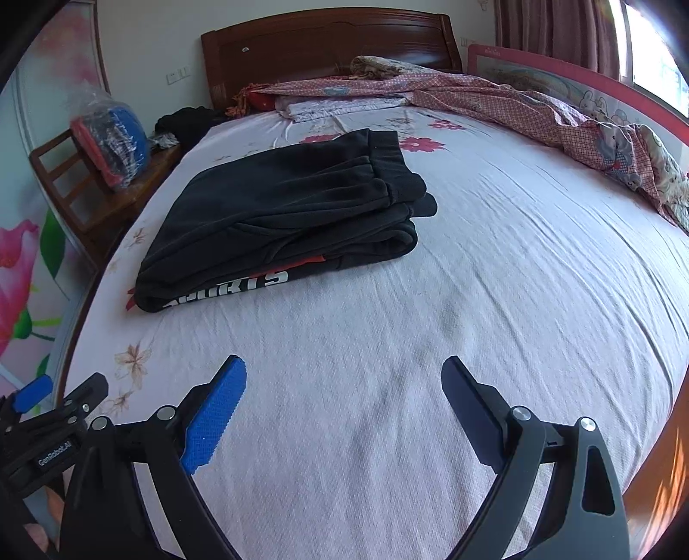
The z-distance from the camera to point (400, 81) is 82.3 centimetres.
The range from the camera to point (440, 210) is 28.9 centimetres.
Point (466, 381) is at a depth of 8.6 centimetres.
